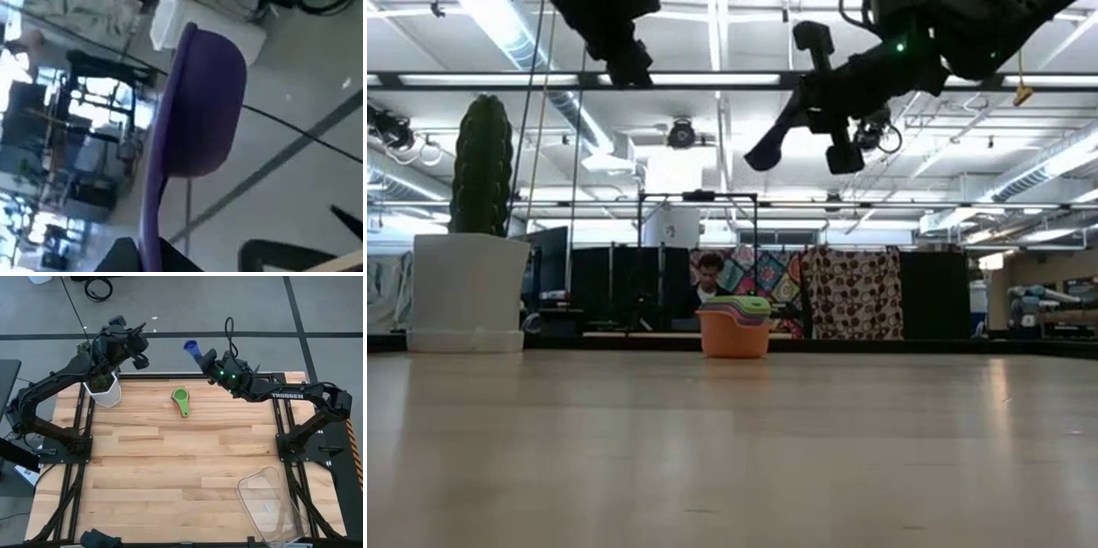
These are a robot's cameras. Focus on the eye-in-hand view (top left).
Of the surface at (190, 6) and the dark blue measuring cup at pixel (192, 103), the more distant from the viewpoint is the surface at (190, 6).
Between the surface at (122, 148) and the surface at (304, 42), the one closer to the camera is the surface at (304, 42).
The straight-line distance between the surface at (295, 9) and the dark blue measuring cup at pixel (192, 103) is 2.59 m.
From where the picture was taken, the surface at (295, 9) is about 2.55 m away.
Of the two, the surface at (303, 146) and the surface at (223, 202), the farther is the surface at (223, 202).
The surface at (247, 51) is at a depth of 2.74 m.
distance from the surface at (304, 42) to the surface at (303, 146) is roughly 0.56 m
